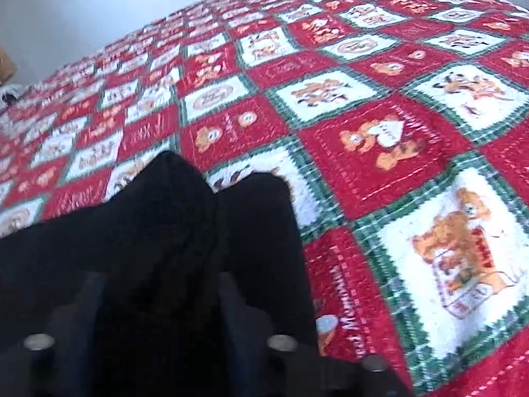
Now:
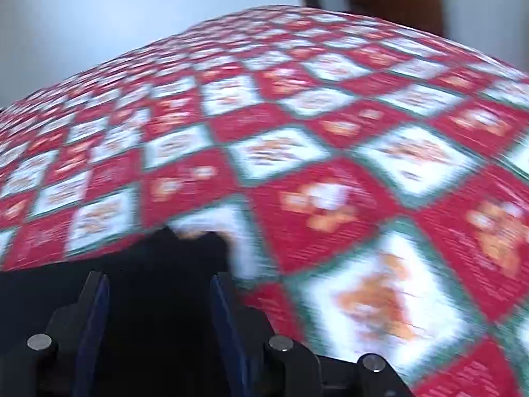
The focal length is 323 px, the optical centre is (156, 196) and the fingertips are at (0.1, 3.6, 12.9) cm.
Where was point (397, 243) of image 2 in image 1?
[470, 179]
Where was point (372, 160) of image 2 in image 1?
[429, 96]
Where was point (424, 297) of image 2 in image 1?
[506, 238]
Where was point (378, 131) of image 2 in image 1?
[429, 69]
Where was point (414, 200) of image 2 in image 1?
[479, 134]
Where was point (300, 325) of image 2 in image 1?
[370, 275]
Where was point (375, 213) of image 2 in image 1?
[440, 149]
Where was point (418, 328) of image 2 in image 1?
[504, 274]
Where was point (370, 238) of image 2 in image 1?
[439, 175]
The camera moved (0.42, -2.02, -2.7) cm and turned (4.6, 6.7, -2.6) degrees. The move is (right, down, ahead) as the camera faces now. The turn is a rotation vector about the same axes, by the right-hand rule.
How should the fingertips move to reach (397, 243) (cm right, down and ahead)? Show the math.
In image 1: (470, 179)
Lens distortion: too large to triangulate
Depth ≈ 15.0 cm
Right of the camera ≈ 14.3 cm
Down from the camera ≈ 2.8 cm
Offset = (right, down, depth) - fingertips = (14.3, 2.8, 15.0) - (0.1, 3.6, 12.9) = (14.2, -0.8, 2.1) cm
Would closing now pinch that exact spot? no
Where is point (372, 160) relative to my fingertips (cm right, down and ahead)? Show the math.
In image 1: (429, 96)
Lens distortion: too large to triangulate
Depth ≈ 21.3 cm
Right of the camera ≈ 17.2 cm
Down from the camera ≈ -2.9 cm
Offset = (right, down, depth) - fingertips = (17.2, -2.9, 21.3) - (0.1, 3.6, 12.9) = (17.1, -6.5, 8.4) cm
Would closing now pinch that exact spot? no
